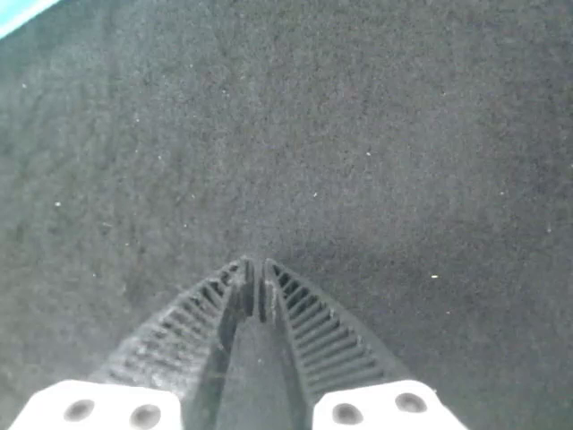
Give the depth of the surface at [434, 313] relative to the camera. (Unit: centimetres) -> ~14.8 cm
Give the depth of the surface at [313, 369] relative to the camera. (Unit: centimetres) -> ~9.2 cm
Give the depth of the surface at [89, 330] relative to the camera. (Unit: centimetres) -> ~15.7 cm
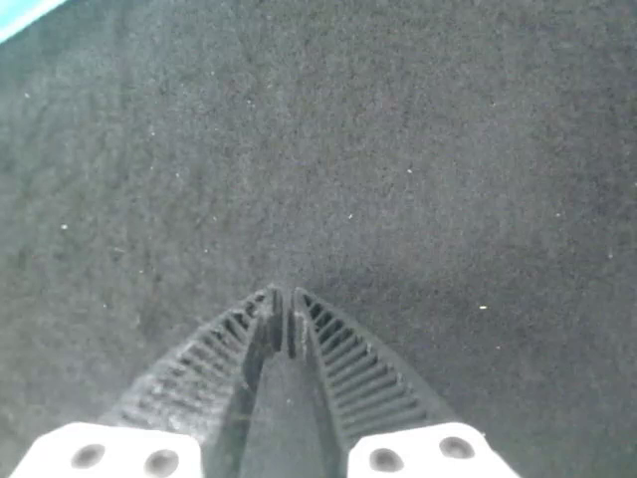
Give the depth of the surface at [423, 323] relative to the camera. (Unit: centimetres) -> ~14.8 cm
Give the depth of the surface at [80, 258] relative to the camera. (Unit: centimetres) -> ~16.0 cm
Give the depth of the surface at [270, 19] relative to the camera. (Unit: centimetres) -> ~16.0 cm
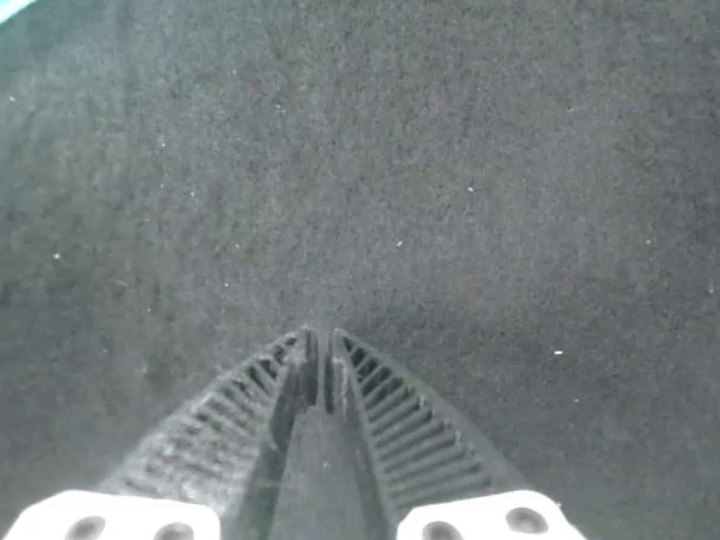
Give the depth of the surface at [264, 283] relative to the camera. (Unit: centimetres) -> ~16.3 cm
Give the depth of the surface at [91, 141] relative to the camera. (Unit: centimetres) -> ~17.0 cm
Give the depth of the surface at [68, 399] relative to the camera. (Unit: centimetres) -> ~16.5 cm
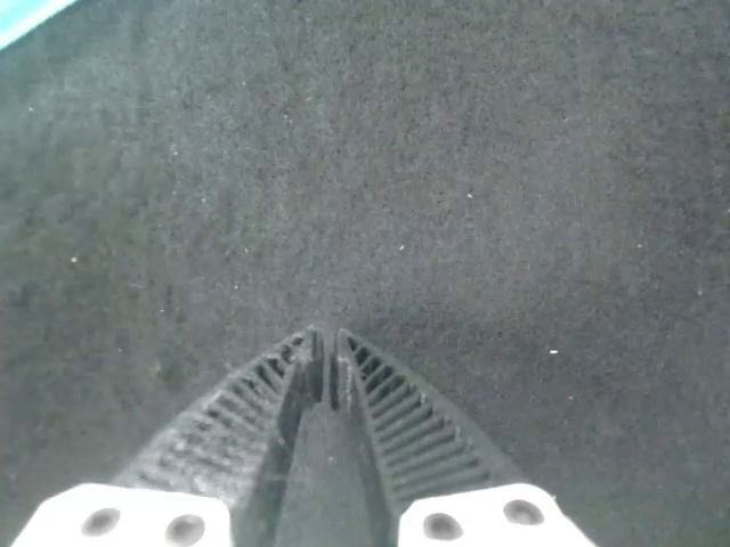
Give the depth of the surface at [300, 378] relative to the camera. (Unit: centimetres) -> ~11.7 cm
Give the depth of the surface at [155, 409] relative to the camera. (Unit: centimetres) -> ~15.0 cm
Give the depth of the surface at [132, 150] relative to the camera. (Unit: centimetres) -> ~15.9 cm
